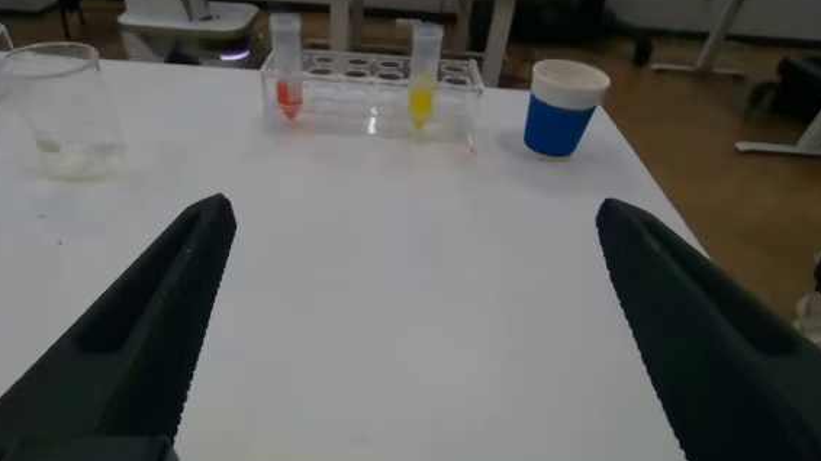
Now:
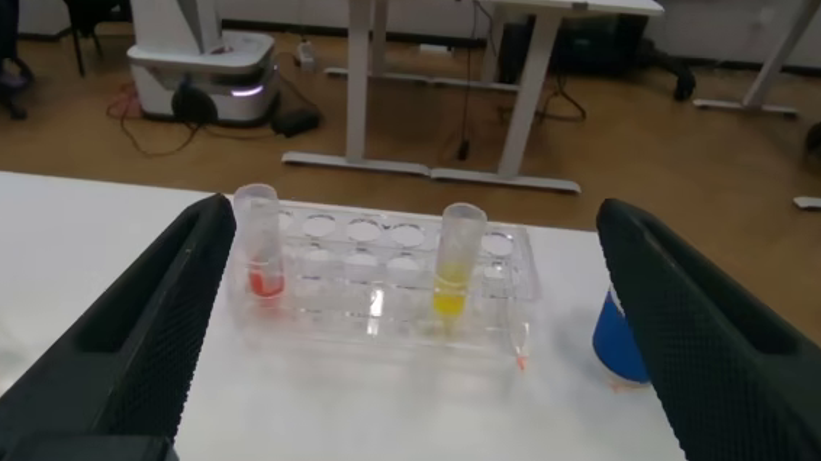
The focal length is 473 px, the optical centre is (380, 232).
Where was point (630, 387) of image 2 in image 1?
[551, 161]
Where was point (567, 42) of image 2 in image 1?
[536, 14]
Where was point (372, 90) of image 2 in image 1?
hidden
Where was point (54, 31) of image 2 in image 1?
[38, 7]
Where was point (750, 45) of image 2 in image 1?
[702, 18]
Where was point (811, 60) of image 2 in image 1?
[758, 29]
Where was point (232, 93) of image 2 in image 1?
[220, 57]
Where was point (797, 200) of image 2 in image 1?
[737, 145]
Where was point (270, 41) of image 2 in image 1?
[255, 10]
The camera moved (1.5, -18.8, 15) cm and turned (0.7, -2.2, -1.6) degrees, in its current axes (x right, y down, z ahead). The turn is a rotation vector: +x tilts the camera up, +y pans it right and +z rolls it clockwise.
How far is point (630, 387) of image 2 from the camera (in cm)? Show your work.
In image 1: (551, 161)
Lens distortion: small
Without the rotation = (551, 161) rotated by (-0.7, 2.2, 1.6) degrees = (573, 171)
Shift in y = 171 − 387 = -216 px
Pixels from centre = 171 − 232 = -61 px
Depth = (focal length × move down − pixels from centre × move ahead) / shift = (473 × (-18.8) − (-61) × 15) / (-216) = (-8892.4 − (-915)) / (-216) = -7977.4 / (-216) = 36.9 cm
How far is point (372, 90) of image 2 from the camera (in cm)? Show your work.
In image 1: hidden, so can't triangulate
Depth by eye ≈ 249.3 cm
